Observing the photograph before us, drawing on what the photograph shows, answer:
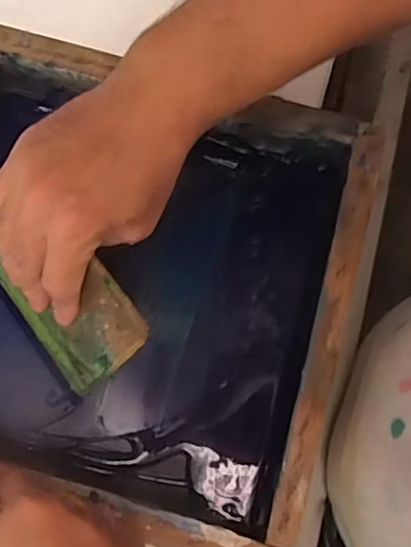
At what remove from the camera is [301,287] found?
17.66 inches

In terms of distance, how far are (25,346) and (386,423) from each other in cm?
25.6

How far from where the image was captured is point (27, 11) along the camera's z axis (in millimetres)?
475

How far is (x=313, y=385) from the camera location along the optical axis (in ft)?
1.266

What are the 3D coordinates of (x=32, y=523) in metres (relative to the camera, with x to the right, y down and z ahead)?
(-0.086, 0.124, 0.252)

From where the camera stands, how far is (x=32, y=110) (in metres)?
0.454

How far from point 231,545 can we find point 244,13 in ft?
1.036

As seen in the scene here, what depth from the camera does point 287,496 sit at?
1.213 feet

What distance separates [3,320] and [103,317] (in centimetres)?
11.1

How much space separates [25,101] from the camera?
1.489 ft

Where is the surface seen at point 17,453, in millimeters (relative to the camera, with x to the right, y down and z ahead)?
(-141, 135, 382)

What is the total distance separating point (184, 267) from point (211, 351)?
2.76 inches

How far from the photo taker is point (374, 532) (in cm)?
35.9

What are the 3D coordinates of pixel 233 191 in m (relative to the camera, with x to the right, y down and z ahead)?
(0.018, -0.065, 0.459)

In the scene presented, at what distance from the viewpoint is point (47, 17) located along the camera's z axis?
478 millimetres

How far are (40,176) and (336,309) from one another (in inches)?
8.78

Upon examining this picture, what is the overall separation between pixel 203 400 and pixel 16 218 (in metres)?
0.200

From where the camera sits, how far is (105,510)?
33.2 centimetres
